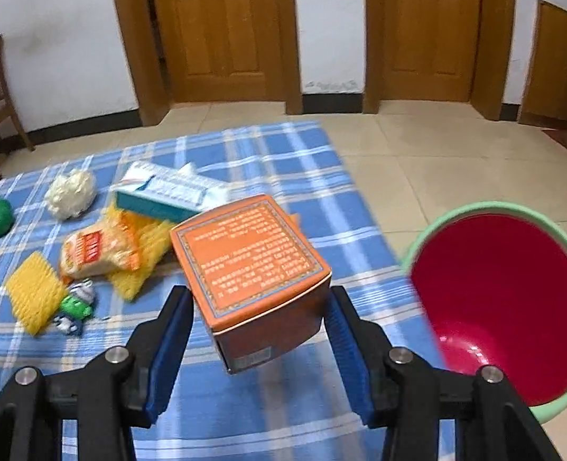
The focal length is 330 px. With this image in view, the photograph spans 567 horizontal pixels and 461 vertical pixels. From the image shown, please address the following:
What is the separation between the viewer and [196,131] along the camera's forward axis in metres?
1.709

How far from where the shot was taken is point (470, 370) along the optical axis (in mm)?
413

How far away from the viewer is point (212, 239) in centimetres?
11.4

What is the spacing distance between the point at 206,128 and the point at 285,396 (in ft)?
5.706

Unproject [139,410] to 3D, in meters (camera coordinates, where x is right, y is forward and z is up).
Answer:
(-0.031, 0.060, -0.042)

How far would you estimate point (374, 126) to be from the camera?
1644 mm

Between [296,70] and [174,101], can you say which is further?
[174,101]

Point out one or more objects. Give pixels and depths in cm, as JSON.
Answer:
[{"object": "orange box", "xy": [256, 261], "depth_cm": 10.8}]

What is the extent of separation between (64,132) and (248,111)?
1324mm

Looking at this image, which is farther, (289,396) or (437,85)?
(437,85)

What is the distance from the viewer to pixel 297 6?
1358mm

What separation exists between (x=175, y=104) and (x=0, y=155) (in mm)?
1604

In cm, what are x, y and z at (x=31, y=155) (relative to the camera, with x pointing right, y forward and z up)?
(-177.5, 174.7, 51.0)

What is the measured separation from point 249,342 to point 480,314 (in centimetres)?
44.4

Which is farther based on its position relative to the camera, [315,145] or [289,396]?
[315,145]

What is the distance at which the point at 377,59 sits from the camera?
156.4 cm

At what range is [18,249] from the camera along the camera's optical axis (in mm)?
285

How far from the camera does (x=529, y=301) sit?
333mm
